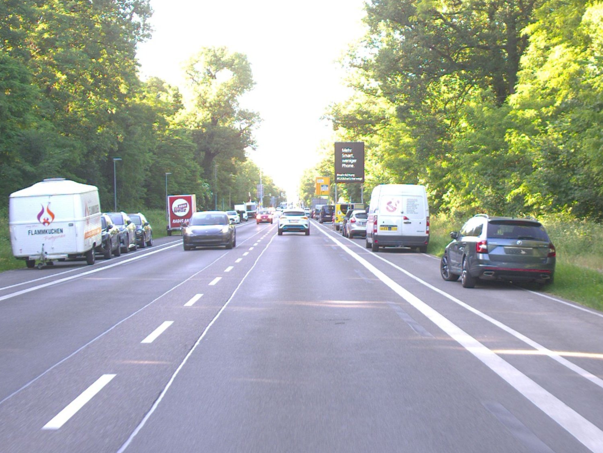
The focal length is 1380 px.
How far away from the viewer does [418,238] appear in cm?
4912

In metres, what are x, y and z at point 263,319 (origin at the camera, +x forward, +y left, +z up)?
(18.79, 0.51, -1.25)

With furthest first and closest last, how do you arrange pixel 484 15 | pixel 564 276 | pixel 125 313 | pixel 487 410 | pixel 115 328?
pixel 484 15, pixel 564 276, pixel 125 313, pixel 115 328, pixel 487 410

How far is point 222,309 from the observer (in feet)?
67.0

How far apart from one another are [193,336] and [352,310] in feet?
15.2

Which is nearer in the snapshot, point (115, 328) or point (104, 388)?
point (104, 388)

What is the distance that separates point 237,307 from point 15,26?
56047mm

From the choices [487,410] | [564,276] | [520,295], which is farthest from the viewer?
[564,276]

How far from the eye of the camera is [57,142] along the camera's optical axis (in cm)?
7023

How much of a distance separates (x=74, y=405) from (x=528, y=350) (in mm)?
6027

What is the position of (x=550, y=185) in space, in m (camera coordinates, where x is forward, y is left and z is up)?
(51.46, -9.29, 1.52)

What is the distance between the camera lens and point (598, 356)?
14441 mm

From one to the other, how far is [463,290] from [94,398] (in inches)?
612

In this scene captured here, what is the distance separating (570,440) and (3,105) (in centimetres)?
6331

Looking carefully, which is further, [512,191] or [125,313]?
[512,191]

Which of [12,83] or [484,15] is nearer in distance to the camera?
[12,83]

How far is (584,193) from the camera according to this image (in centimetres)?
4875

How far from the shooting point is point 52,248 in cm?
3939

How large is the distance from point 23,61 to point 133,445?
65712 mm

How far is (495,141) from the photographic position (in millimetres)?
63166

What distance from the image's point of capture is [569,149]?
5015 cm

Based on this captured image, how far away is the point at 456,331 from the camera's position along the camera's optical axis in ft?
56.1

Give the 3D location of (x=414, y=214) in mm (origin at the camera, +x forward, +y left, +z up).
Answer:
(49110, -4002, 403)
